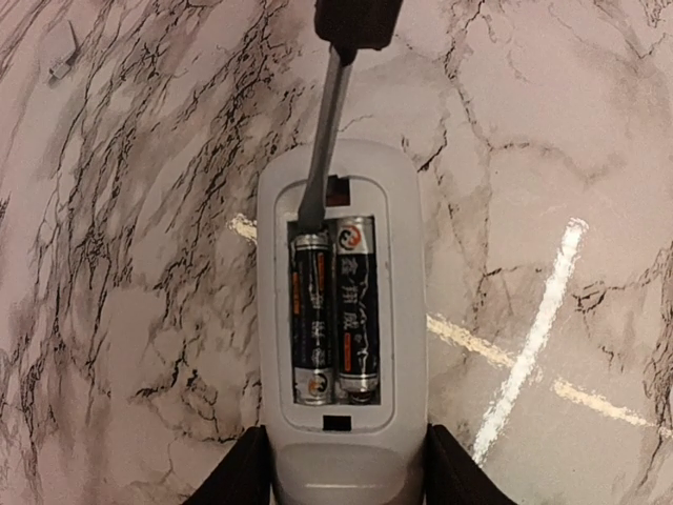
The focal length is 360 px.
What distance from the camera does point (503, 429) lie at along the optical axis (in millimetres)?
93

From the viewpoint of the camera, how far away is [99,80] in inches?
5.09

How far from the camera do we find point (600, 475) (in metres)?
0.09

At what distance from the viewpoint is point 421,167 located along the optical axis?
10.6cm

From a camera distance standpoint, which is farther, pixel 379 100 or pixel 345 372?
pixel 379 100

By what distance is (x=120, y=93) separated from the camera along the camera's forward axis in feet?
0.41

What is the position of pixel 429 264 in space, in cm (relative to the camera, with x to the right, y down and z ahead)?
(2.5, 0.1, 10.2)

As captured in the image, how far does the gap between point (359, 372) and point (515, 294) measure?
54 millimetres

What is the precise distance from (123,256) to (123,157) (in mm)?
41

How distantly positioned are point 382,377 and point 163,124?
0.12 meters

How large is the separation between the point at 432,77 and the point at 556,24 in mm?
68

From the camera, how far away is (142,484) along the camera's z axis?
4.06 inches

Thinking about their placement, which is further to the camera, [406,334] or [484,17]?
[484,17]

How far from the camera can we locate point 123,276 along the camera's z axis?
0.372ft

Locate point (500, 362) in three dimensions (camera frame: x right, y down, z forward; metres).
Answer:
(0.047, 0.031, 0.096)

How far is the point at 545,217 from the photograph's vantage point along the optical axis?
10.0 cm
